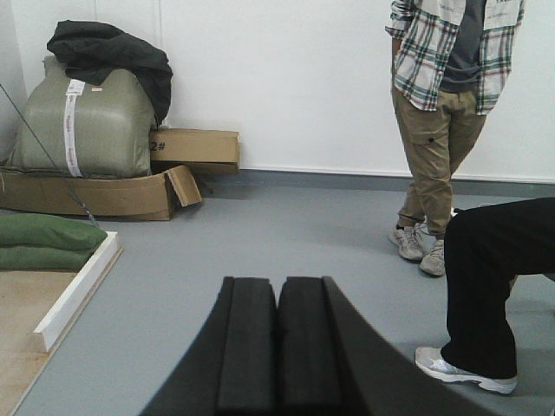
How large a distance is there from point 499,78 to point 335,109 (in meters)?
1.060

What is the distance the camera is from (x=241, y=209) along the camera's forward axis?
2410mm

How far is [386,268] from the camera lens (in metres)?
1.916

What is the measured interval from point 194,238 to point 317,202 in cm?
81.9

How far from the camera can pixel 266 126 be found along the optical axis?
103.18 inches

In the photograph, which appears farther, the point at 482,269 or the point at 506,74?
the point at 506,74

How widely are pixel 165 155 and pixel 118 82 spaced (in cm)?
43.6

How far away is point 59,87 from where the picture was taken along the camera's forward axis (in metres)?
2.128

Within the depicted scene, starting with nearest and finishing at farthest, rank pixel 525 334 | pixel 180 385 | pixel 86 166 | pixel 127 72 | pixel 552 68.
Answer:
1. pixel 180 385
2. pixel 525 334
3. pixel 86 166
4. pixel 127 72
5. pixel 552 68

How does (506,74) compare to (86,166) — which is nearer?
(506,74)

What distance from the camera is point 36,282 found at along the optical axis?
5.465 ft

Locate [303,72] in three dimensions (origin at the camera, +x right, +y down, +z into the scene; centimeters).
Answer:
(15.3, -70.9, 248.9)

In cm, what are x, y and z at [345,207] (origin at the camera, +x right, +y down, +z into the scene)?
(39.7, 7.6, 250.1)

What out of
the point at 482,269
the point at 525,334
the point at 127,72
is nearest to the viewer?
the point at 482,269

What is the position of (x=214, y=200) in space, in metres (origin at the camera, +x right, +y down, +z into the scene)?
(-0.367, 0.035, 2.508)

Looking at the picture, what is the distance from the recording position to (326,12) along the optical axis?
236.4 centimetres

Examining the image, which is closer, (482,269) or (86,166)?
(482,269)

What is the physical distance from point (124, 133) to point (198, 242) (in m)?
0.635

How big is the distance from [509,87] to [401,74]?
1.214m

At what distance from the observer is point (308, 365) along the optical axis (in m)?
0.085

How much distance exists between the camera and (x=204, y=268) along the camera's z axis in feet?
6.050

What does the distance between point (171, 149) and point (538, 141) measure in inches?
86.02

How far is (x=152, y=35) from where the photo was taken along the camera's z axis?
2433 millimetres
